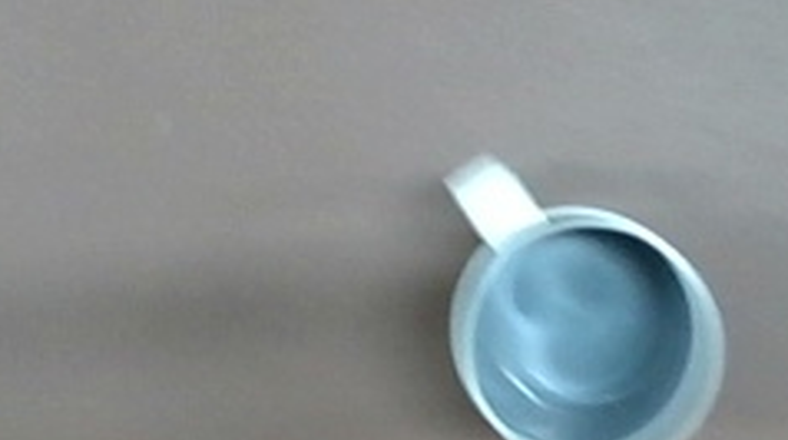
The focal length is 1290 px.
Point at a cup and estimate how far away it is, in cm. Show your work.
Location: (587, 342)
Edge pixels: (451, 319), (719, 314)
Span in pixels = √((719 − 451)² + (319 − 314)²) = 268 px
Real span ≈ 9.3 cm
Depth = focal length × real span / span in pixels = 1290 × 9.3 / 268 = 44.8 cm
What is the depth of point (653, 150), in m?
0.495
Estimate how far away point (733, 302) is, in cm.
50.0
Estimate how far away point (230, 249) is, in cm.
51.0
